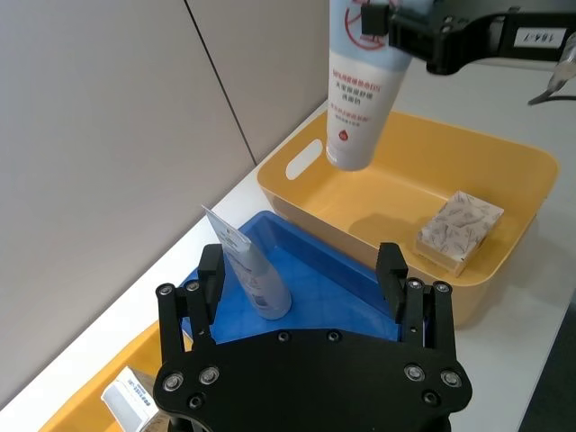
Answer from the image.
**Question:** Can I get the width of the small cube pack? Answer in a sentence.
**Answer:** The span of the small cube pack from edge to edge is 62 mm.

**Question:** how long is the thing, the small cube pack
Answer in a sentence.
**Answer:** At full length, the small cube pack measures close to 99 mm.

